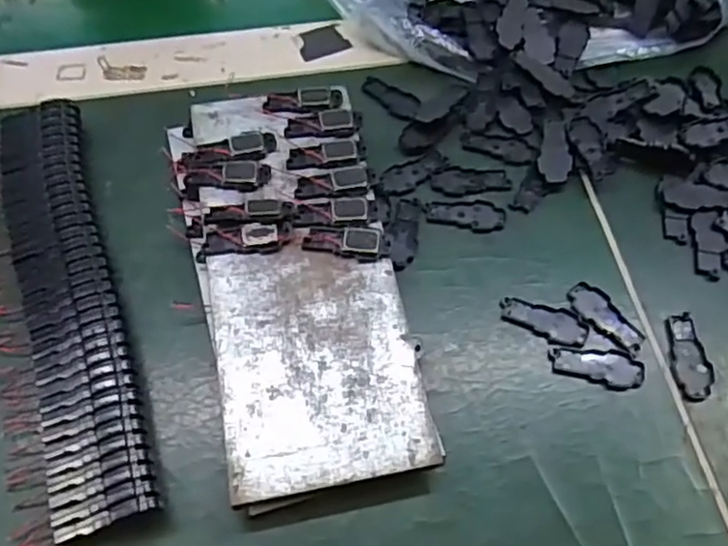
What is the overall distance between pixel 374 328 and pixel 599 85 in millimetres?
202

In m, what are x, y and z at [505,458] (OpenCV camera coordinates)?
(0.057, 0.075, 0.270)

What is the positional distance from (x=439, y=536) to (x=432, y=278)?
4.45 inches

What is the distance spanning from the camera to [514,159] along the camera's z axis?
345mm

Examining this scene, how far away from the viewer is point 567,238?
0.32 m

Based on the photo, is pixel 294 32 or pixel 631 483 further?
pixel 294 32

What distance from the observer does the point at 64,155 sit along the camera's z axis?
12.73 inches

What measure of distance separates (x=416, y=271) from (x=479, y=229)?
0.04 m

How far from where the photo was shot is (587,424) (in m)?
0.28

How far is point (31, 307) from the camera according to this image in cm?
28.8

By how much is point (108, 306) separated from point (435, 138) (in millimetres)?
179

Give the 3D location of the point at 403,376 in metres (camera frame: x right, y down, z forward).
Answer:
(0.016, 0.041, 0.269)

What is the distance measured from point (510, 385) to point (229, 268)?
13.1 centimetres

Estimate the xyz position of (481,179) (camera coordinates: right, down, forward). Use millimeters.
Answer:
(59, -47, 338)

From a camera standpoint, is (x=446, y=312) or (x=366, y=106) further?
(x=366, y=106)

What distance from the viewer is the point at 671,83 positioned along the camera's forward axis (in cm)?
36.8

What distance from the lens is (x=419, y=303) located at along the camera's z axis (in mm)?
304

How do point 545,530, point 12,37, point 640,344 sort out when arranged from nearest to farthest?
point 545,530 < point 640,344 < point 12,37

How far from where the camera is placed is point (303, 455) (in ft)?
0.83

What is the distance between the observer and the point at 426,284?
12.17 inches

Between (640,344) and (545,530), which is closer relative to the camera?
(545,530)

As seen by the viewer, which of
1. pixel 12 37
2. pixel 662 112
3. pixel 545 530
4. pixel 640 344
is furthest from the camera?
pixel 12 37

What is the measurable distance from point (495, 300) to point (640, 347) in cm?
6.6
